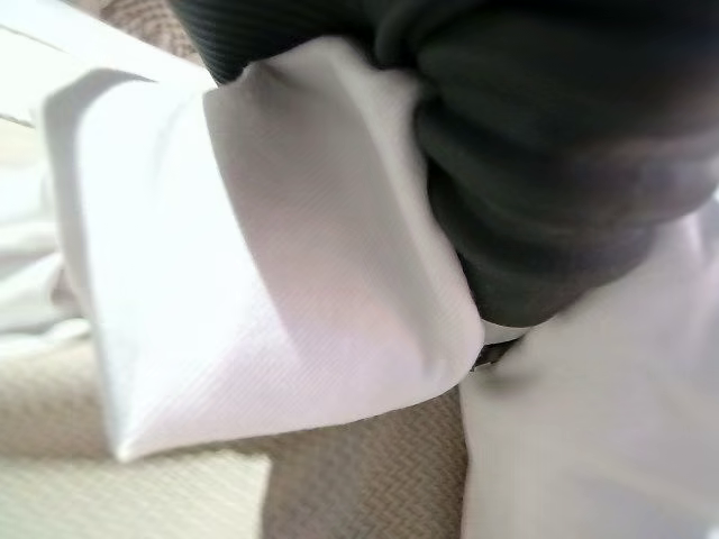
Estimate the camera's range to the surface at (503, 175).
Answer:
The depth is 0.064 meters.
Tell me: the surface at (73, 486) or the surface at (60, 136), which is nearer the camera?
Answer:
That's the surface at (60, 136).
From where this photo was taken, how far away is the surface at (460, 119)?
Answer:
That's 0.059 meters.
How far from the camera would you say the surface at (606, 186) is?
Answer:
0.059 meters.
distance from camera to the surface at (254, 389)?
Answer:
Roughly 0.065 meters.
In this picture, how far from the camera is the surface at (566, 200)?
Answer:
0.062 meters from the camera.
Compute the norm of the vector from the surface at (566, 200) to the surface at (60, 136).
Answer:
Just about 0.103 meters.
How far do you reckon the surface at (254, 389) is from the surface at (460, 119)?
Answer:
Straight line: 0.060 meters.
